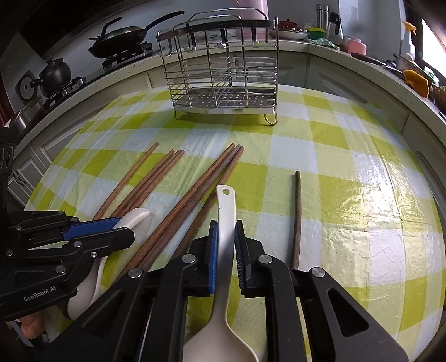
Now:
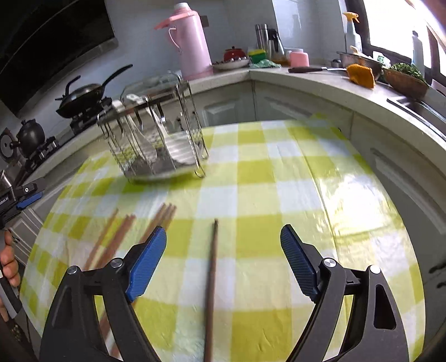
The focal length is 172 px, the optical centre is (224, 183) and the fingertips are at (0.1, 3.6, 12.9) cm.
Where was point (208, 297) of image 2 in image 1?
[292, 264]
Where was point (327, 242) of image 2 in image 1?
[397, 222]
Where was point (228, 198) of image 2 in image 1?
[306, 152]
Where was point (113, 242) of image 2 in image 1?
[146, 181]
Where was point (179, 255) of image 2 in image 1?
[249, 206]
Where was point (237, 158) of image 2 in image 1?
[307, 116]
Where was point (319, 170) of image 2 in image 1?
[383, 152]
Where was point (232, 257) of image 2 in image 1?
[318, 219]
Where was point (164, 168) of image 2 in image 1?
[231, 103]
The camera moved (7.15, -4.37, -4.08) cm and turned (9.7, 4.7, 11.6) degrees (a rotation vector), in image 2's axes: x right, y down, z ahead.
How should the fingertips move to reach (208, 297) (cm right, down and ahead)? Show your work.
In image 1: (292, 264)
Lens distortion: too large to triangulate
Depth by eye ≈ 14.9 cm
Right of the camera ≈ -1.6 cm
Down from the camera ≈ 11.7 cm
From the fingertips = (right, down, depth) − fingertips = (-1.6, 11.7, 14.9) − (0.1, 3.6, 12.9) = (-1.7, 8.1, 2.0) cm
Between the fingers? no
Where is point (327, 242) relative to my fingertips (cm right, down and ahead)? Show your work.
In image 1: (397, 222)
Lens distortion: too large to triangulate
Depth by eye ≈ 16.6 cm
Right of the camera ≈ 12.1 cm
Down from the camera ≈ 6.8 cm
From the fingertips = (right, down, depth) − fingertips = (12.1, 6.8, 16.6) − (0.1, 3.6, 12.9) = (12.0, 3.2, 3.7) cm
Between the fingers? no
